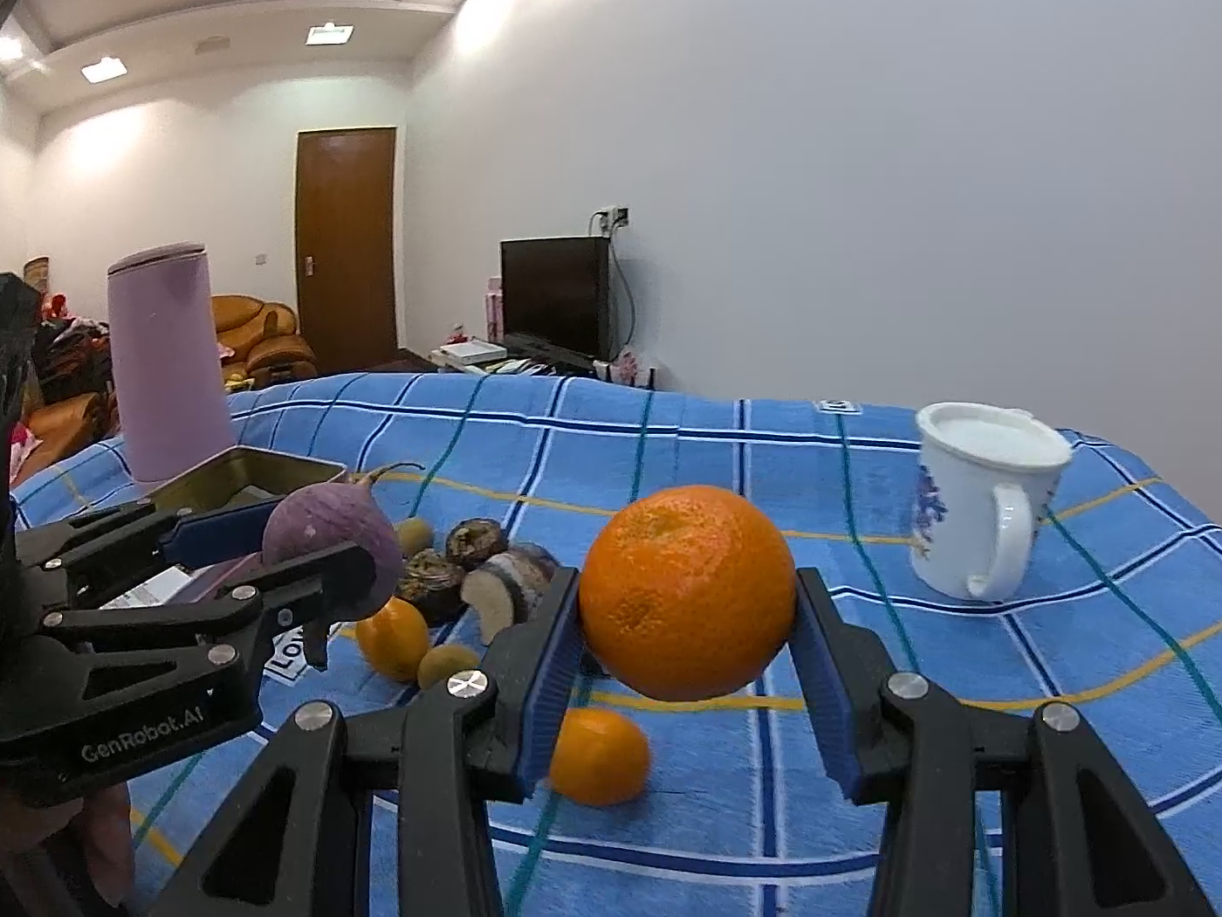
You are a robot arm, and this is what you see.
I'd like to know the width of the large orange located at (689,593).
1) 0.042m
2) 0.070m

1) 0.042m

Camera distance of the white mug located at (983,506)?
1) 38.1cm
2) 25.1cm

2) 25.1cm

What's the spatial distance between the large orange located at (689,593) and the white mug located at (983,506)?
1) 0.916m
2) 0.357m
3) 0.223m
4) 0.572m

3) 0.223m

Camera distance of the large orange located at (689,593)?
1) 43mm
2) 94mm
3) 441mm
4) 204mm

2) 94mm

